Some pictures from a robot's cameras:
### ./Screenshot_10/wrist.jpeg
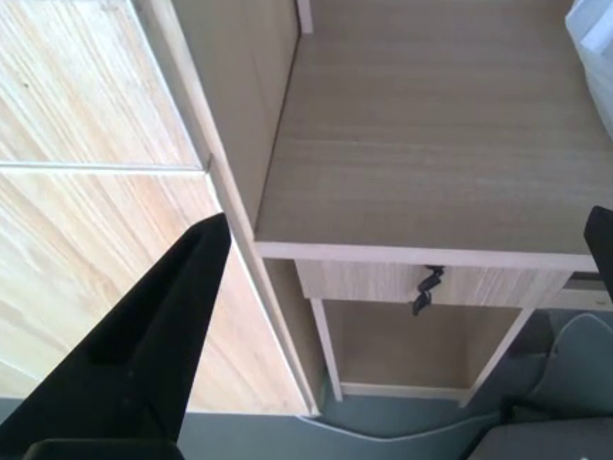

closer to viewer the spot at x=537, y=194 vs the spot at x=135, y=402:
the spot at x=135, y=402
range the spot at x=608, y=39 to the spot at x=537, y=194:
250 millimeters
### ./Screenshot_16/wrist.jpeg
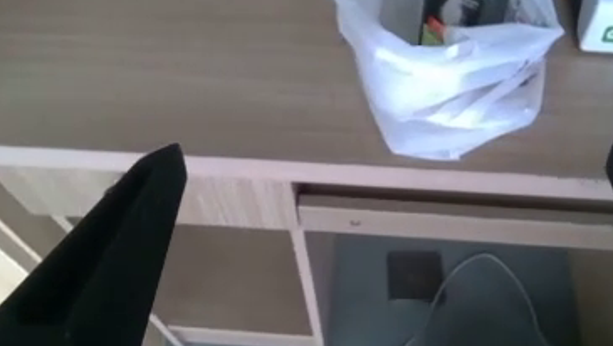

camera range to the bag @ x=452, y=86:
384 millimeters
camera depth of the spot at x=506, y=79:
416 millimeters
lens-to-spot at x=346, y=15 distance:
420 millimeters
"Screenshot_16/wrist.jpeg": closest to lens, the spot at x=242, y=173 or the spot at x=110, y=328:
the spot at x=110, y=328
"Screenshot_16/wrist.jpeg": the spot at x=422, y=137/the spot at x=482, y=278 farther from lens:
the spot at x=482, y=278
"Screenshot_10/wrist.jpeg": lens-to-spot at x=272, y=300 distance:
544 millimeters
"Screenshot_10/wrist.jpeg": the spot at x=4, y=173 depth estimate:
374 millimeters
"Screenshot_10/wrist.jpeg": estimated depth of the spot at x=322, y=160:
494 millimeters
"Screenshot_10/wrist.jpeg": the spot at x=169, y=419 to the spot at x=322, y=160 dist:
413 millimeters
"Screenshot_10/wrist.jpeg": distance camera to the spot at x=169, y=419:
99 millimeters
